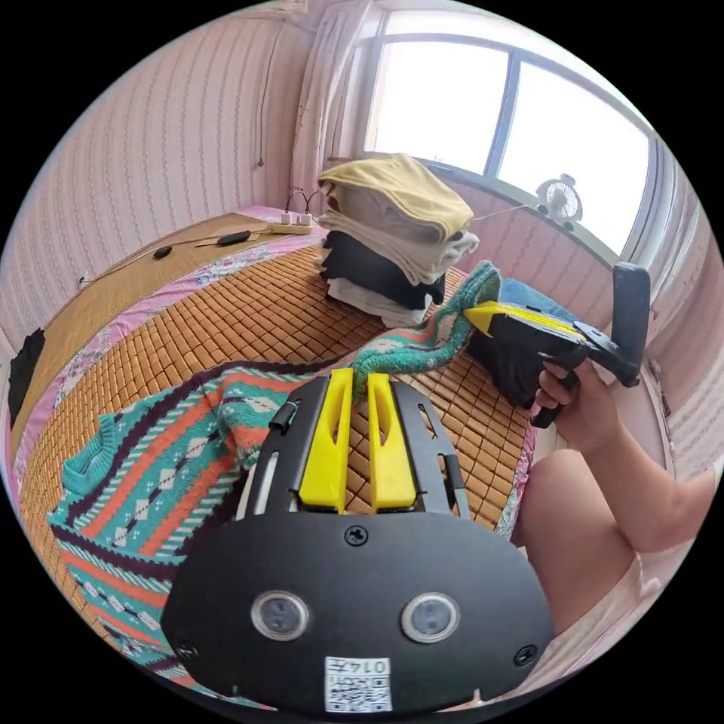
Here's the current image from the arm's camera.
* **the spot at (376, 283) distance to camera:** 17.7in.
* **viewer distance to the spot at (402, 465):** 2.8in.
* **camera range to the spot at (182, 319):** 16.4in.
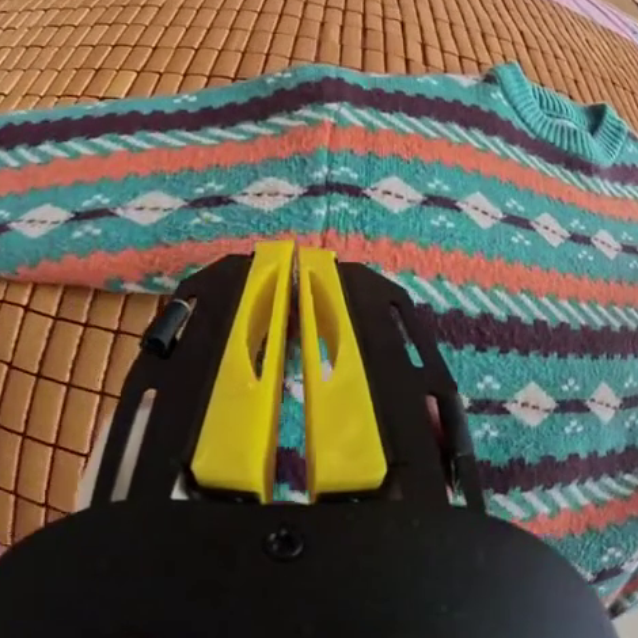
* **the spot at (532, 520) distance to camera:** 9.2in.
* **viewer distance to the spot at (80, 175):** 10.1in.
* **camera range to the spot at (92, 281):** 9.7in.
